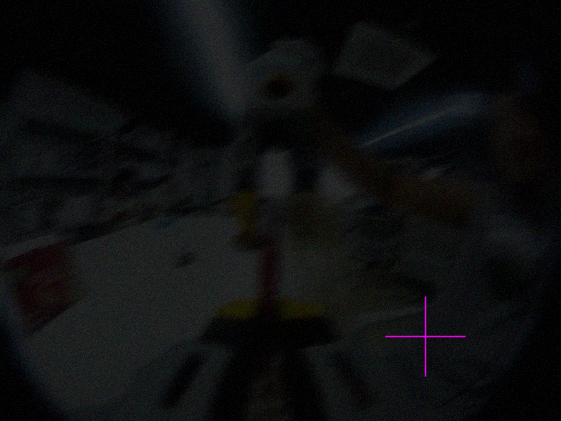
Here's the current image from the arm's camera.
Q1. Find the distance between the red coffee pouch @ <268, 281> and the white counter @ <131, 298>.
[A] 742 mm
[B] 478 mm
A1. B

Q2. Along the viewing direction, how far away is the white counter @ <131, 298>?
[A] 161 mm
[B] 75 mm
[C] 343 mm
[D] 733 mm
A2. C

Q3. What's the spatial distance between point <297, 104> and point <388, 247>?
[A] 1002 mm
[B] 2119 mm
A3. B

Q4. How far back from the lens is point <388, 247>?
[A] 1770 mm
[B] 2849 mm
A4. A

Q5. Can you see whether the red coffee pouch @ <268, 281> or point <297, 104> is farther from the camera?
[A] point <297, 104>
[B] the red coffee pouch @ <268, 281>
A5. A

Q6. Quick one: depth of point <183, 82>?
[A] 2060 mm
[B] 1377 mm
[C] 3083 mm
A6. A

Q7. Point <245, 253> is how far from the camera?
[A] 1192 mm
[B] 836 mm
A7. B

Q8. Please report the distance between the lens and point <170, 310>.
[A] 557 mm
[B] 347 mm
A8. B

